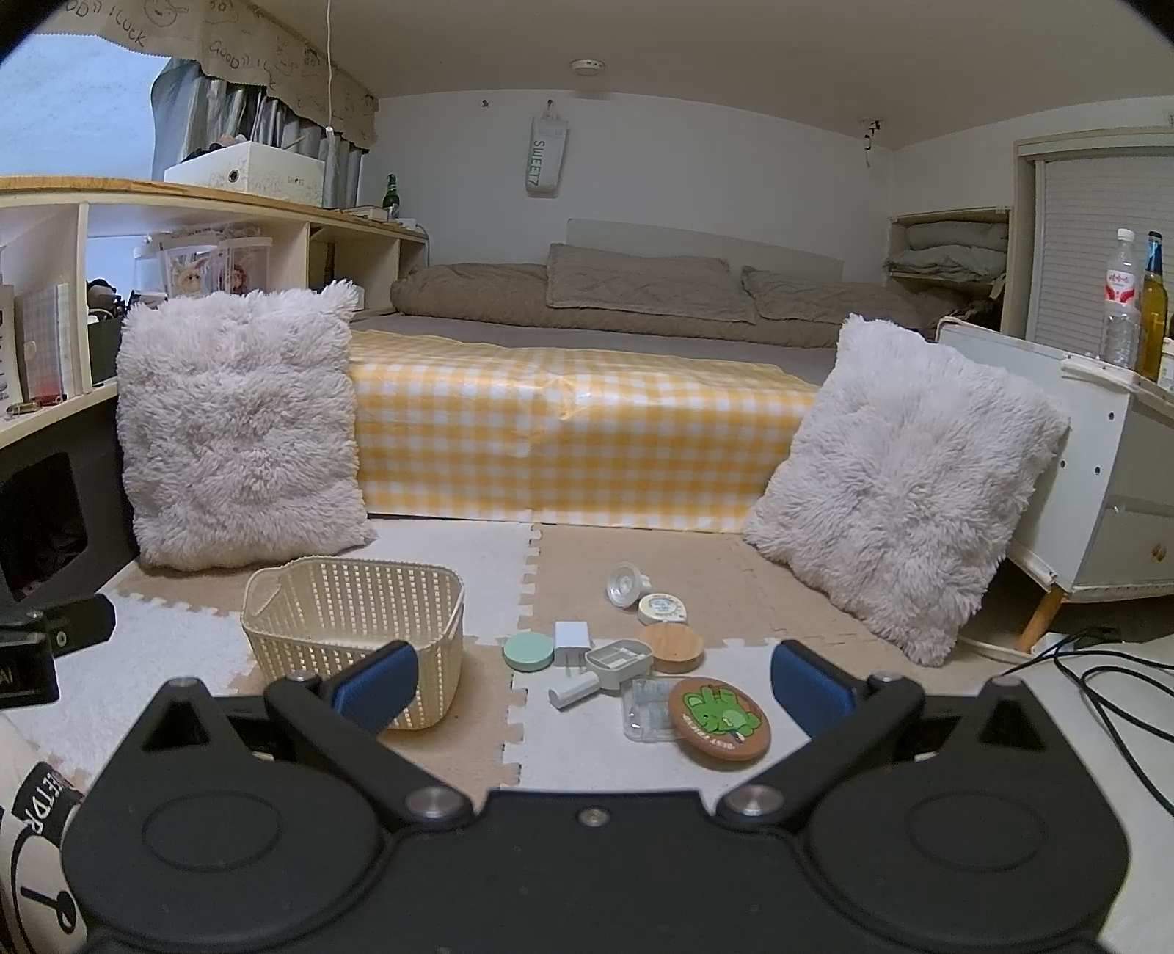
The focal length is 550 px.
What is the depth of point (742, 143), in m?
1.822
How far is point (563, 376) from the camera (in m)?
0.757
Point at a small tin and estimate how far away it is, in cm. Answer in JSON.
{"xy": [662, 607], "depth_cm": 60.4}
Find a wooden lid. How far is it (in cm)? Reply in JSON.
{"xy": [672, 646], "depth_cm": 54.0}
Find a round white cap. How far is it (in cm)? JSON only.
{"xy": [626, 584], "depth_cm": 63.5}
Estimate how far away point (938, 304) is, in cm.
182.3
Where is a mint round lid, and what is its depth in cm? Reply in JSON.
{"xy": [529, 652], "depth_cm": 52.4}
